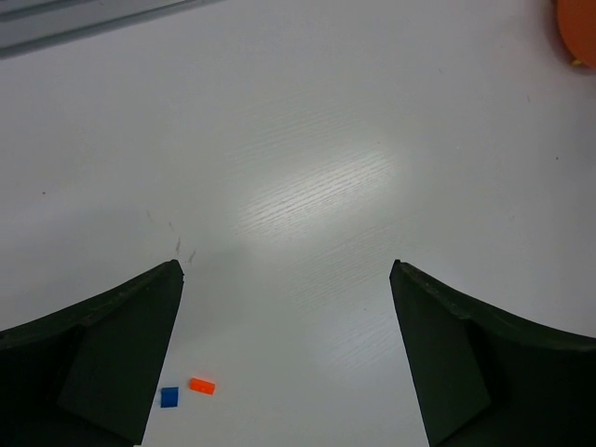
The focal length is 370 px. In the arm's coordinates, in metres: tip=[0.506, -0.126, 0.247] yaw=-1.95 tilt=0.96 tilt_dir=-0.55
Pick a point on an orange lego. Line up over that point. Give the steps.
Orange lego: at (201, 386)
Going straight down, the gripper lands at: (239, 257)
Error right in the picture ≈ -0.038 m
Error up in the picture ≈ -0.127 m
Picture right, in the arm's axes = (cos(yaw), sin(yaw)) = (cos(-1.95), sin(-1.95)) = (-0.370, -0.929)
Picture up, in the arm's axes = (-sin(yaw), cos(yaw)) = (0.929, -0.370)
Move = error right * picture right + error up * picture up = -0.038 * (-0.370, -0.929) + (-0.127) * (0.929, -0.370) = (-0.104, 0.082) m
Goal = tip + move = (0.506, -0.126) + (-0.104, 0.082) = (0.402, -0.044) m
Length of the move = sqrt((-0.104)^2 + 0.082^2) = 0.132 m
Lined up before moving (within 0.02 m)? 0.132 >= 0.02, so no
